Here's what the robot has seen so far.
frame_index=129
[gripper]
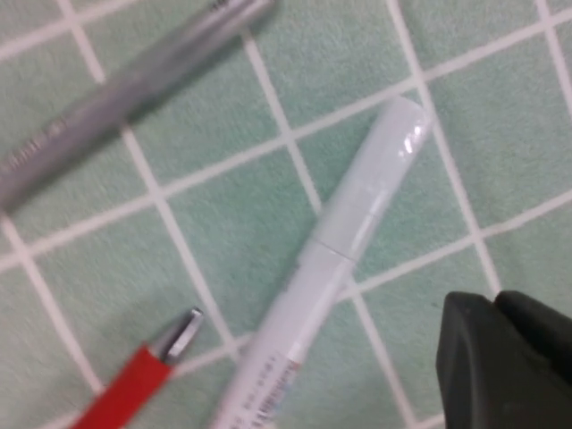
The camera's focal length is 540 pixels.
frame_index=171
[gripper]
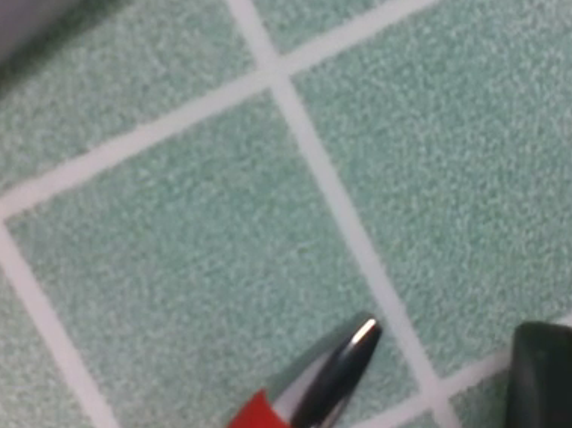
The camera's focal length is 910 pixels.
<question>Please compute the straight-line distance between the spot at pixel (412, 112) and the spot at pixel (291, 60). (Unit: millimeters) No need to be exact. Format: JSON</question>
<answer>{"result_mm": 16}</answer>
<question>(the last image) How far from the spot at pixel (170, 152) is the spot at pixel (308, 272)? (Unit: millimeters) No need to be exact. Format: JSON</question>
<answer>{"result_mm": 23}</answer>
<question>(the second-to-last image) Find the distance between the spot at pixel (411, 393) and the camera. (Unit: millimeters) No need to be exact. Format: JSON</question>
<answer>{"result_mm": 166}</answer>
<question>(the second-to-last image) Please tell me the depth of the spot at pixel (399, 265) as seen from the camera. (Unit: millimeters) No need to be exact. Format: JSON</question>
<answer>{"result_mm": 160}</answer>
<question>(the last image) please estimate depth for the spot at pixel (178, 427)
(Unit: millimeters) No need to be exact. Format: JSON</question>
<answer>{"result_mm": 117}</answer>
